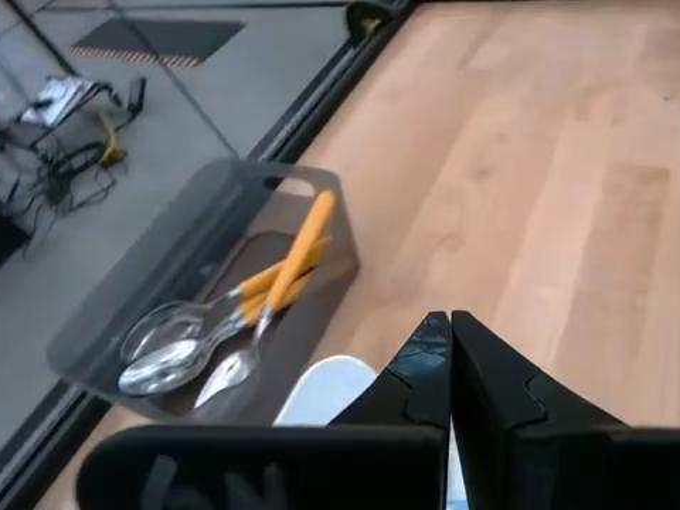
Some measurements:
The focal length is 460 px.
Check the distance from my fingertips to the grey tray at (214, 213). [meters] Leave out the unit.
0.341
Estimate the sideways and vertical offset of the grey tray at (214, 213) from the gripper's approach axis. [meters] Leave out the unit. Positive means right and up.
-0.174, -0.042
